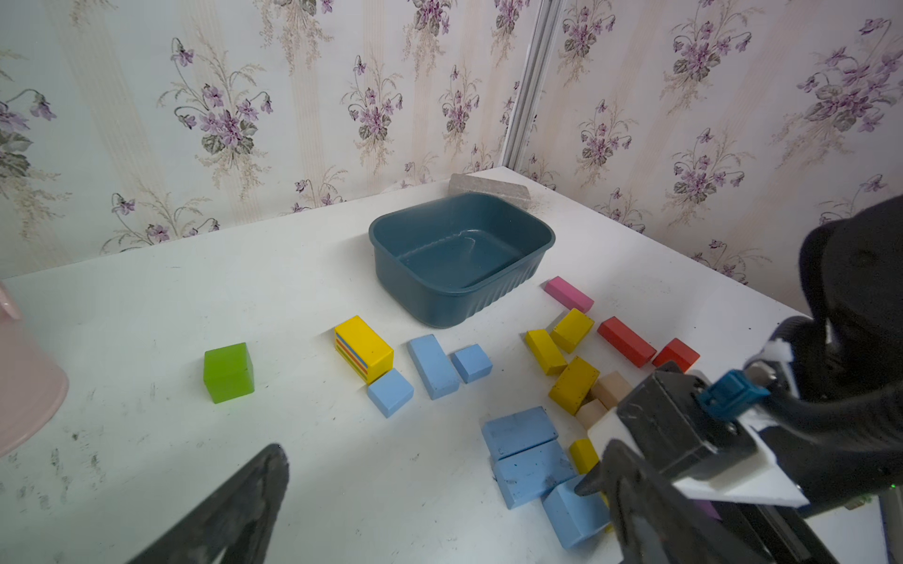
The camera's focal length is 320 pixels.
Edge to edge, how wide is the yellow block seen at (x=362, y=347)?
3.6 cm.
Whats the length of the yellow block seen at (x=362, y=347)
6.2 cm.
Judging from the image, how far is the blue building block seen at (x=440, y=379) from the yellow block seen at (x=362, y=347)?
7.8 cm.
